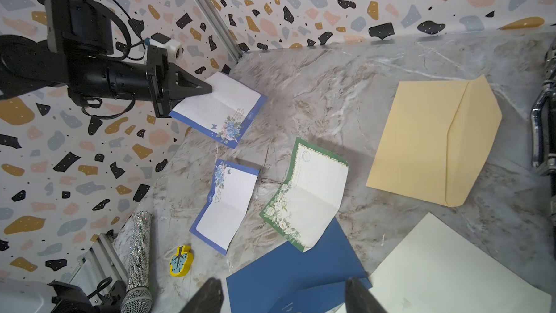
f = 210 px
To fix the centring error on the cream paper envelope at (464, 307), should the camera be rotated left or right?
right
Should the operator aim the camera further left or right to frame the cream paper envelope at (464, 307) in the middle?
right
Sweeping upward from the bottom border of the picture, would the yellow envelope at (443, 121) be reached before the cream paper envelope at (464, 307)?
no
Suppose a cable pulls the cream paper envelope at (464, 307) and the yellow envelope at (443, 121) toward the lens at the same speed. Does the yellow envelope at (443, 121) arrive first?
no
